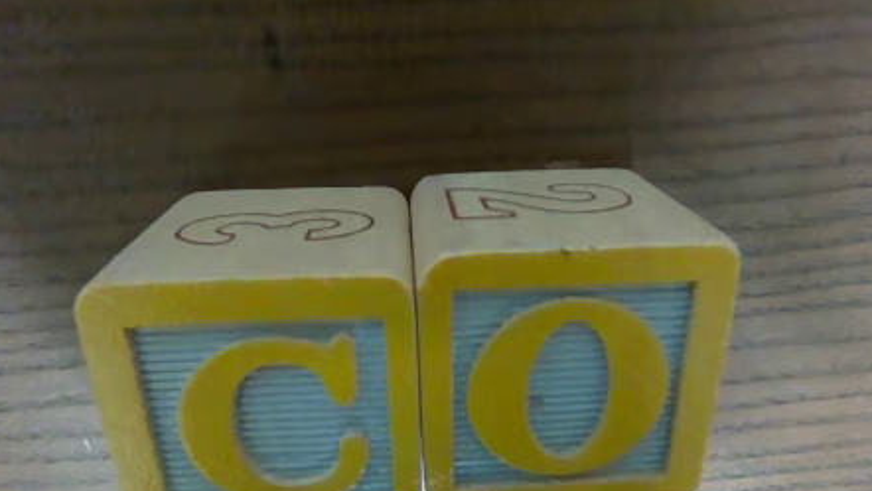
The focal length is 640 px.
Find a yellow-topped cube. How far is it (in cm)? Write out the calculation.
Location: (579, 275)
Edge pixels: (422, 345), (729, 330)
Size in the image = √((729 − 422)² + (345 − 330)²) = 307 px
Real size ≈ 2.9 cm
Distance from the camera = focal length × real size ÷ size in the image = 640 × 2.9 ÷ 307 = 6.0 cm
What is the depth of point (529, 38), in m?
0.077
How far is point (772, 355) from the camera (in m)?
0.099
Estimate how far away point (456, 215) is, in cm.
6.6
